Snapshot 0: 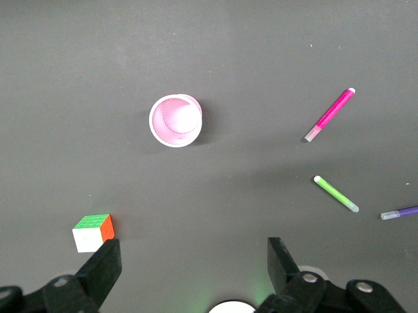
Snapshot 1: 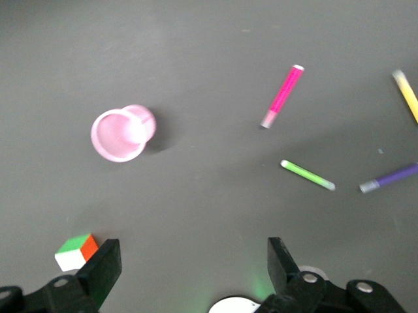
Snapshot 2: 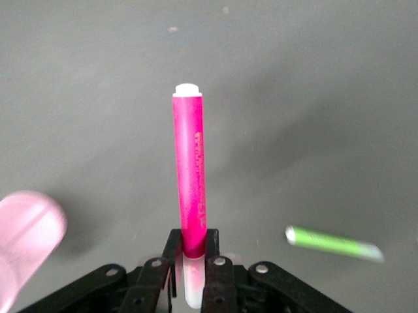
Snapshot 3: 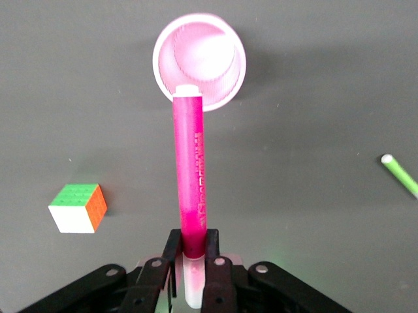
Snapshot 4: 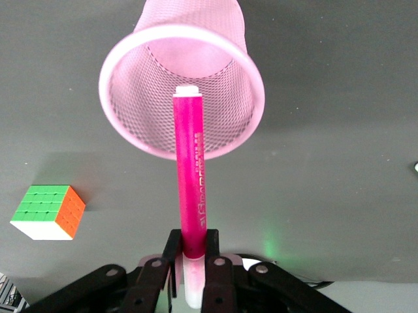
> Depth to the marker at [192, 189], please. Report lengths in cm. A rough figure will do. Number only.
14
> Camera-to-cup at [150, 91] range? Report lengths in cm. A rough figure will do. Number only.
19
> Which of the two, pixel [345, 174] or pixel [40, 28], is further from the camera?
pixel [345, 174]
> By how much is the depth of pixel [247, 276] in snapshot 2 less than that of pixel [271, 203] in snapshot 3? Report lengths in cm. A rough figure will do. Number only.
34
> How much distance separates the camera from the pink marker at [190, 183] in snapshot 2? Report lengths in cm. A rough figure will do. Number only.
13
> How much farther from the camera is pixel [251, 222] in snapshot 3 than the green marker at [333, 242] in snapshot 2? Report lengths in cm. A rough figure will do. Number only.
16
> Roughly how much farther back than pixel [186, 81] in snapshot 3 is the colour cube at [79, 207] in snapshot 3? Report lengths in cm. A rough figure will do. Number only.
8
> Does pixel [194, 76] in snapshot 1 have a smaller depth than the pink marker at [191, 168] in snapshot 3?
no
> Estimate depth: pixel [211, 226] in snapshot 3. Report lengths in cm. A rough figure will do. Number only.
50
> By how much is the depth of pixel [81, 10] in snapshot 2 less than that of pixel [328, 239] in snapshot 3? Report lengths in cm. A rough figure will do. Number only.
26
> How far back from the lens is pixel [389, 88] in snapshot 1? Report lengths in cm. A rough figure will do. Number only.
50
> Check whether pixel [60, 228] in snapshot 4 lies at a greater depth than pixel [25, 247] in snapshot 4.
no
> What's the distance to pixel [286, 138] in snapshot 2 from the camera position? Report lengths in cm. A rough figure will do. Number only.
29
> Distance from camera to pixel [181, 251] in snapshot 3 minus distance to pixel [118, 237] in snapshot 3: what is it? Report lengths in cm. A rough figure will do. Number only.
-37
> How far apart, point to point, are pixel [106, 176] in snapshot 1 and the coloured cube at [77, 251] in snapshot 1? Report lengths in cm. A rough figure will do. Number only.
18
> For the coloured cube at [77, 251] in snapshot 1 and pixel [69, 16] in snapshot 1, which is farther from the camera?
coloured cube at [77, 251] in snapshot 1
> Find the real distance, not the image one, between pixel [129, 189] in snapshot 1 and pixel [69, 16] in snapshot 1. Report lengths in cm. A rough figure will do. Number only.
36
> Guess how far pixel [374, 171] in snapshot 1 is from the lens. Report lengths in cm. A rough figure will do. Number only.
56
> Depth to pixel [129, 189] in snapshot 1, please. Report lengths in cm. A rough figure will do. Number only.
57
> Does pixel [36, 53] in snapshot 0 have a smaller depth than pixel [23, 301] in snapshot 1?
no
